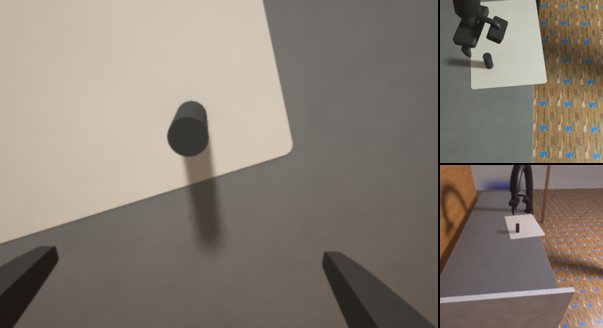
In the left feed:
Operator: Which is closest to the camera between pixel (x=267, y=288) and the cylinder near (x=189, y=129)?
Robot: the cylinder near (x=189, y=129)
Operator: How much extra depth does pixel (x=252, y=282) have over pixel (x=322, y=75)?
Robot: 9.5 cm
Operator: If I'm looking through this camera, how far away is pixel (x=58, y=178)?
Robot: 25.4 cm
